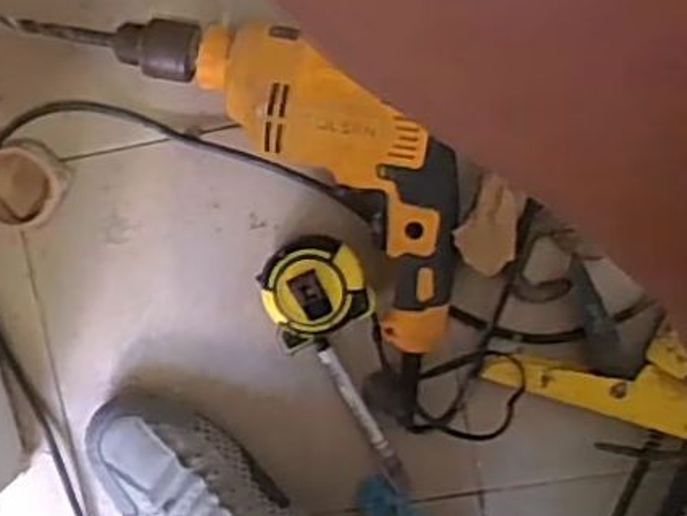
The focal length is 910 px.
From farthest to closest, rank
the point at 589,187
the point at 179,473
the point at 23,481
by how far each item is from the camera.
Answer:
the point at 23,481
the point at 179,473
the point at 589,187

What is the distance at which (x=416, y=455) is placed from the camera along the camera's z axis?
0.678 metres

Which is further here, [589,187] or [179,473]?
[179,473]

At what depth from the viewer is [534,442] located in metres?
0.645

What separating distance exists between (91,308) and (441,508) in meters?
0.298

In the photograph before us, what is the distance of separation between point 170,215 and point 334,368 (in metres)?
0.163

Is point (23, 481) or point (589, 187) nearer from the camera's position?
point (589, 187)

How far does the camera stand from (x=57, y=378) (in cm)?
68.7

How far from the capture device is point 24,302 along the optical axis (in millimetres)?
676

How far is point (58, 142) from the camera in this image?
0.653m

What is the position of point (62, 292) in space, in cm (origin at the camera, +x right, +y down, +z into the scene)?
(-21.0, 2.6, 67.6)

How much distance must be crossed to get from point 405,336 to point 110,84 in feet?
0.894

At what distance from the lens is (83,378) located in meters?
0.688

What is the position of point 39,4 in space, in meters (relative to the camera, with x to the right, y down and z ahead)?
(-0.217, -0.181, 0.632)

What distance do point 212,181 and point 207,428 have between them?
17.8 cm

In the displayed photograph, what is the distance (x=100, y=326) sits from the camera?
681 mm

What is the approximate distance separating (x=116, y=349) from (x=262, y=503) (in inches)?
6.29

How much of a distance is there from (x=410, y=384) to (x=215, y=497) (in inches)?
6.08

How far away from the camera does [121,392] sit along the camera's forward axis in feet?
2.216

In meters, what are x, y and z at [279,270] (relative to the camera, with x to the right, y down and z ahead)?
(-0.044, 0.008, 0.623)

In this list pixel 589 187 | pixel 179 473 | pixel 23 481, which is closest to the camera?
pixel 589 187

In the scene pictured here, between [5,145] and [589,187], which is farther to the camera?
[5,145]

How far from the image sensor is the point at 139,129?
64.5cm
